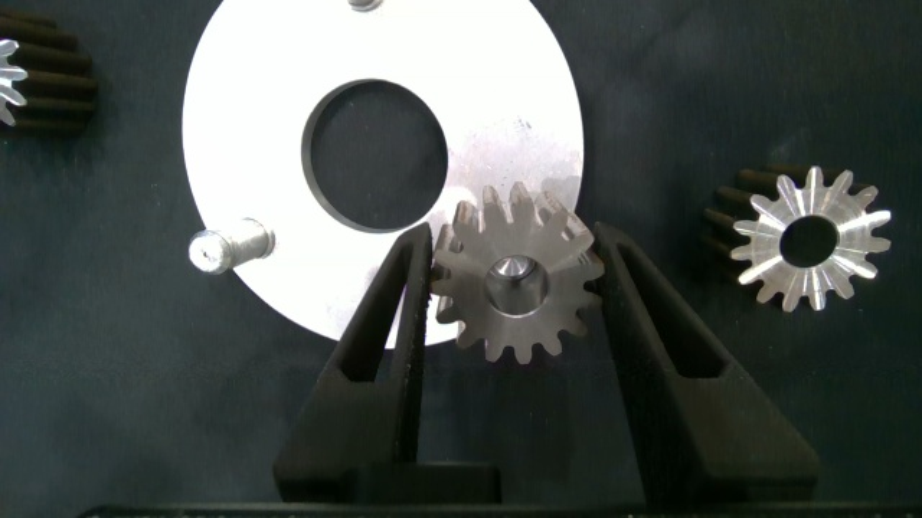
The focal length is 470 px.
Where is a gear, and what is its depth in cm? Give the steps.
Pixel: (487, 287)
Endpoints: (435, 265), (592, 279)
Apparent size = √((592 − 435)² + (279 − 265)²) = 158 px
Physical size ≈ 3.6 cm
Depth = focal length × physical size ÷ apparent size = 470 × 3.6 ÷ 158 = 10.7 cm
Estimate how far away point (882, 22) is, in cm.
13.7
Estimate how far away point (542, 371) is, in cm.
17.7
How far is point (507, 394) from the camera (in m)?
0.181
